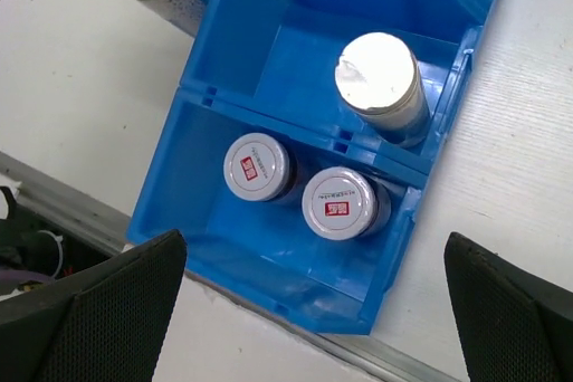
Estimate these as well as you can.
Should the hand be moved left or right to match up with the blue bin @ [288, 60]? left
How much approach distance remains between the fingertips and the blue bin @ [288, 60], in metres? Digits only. 0.343
